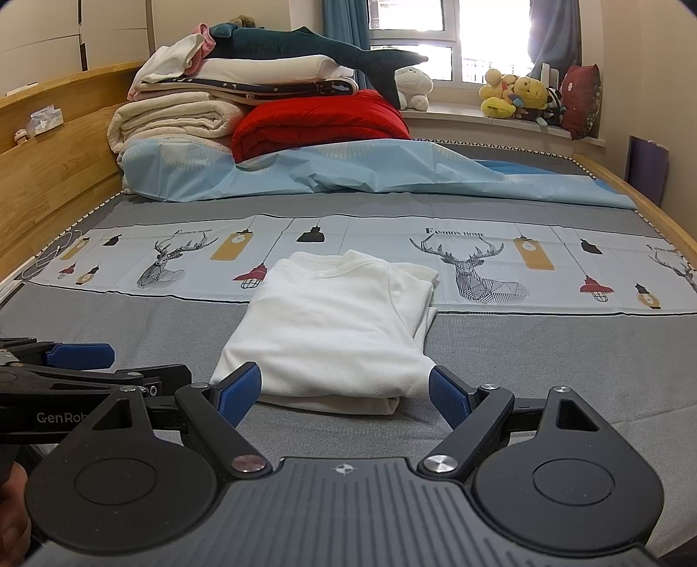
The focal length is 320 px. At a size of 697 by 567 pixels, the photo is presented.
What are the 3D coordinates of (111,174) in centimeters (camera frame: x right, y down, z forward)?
(-99.4, -50.6, 107.4)

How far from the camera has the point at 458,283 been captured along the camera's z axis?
503 mm

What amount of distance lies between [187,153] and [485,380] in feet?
3.404

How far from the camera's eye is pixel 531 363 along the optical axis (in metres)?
0.354

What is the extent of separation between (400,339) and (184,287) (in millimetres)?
405

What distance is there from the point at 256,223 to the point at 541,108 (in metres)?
1.389

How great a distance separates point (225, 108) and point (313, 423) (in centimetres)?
103.0

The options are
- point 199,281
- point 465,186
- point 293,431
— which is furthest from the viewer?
point 465,186

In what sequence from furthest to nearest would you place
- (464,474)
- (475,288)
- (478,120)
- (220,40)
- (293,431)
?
(478,120), (220,40), (475,288), (293,431), (464,474)

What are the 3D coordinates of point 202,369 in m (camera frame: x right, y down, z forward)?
(-0.182, 0.098, 0.388)

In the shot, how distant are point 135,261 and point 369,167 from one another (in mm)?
649

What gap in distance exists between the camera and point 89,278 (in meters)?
0.612

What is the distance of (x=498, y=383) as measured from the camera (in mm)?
340

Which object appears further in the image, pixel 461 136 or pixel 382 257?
pixel 461 136

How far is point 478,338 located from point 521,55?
2228 mm

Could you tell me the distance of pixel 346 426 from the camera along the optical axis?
31.5cm

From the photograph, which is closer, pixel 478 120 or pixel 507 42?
pixel 478 120

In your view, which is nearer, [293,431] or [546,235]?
[293,431]

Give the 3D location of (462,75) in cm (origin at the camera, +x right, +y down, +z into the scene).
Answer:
(80.1, -147.4, 176.5)

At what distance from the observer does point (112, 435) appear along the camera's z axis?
0.057 meters

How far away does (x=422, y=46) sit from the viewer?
5.625 feet

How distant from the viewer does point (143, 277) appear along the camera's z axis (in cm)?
58.7

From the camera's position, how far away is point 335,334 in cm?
36.5
